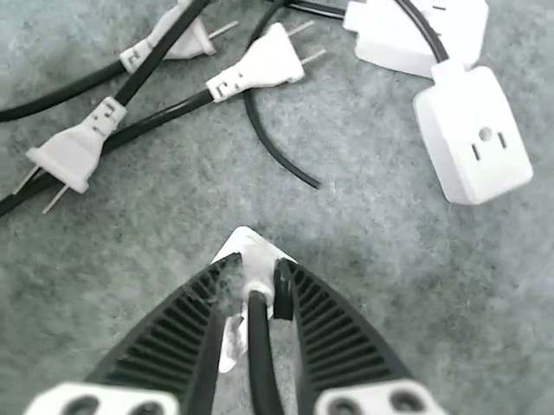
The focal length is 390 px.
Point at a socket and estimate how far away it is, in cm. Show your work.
Position in the image: (471, 142)
Edge pixels: (442, 62), (495, 196)
Size in the image = √((495 - 442)² + (196 - 62)²) = 144 px
Actual size ≈ 5.7 cm
Depth = focal length · actual size / size in the image = 390 · 5.7 / 144 = 15.4 cm
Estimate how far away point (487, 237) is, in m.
0.171
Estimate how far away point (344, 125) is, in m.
0.176
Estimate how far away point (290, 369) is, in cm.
15.9
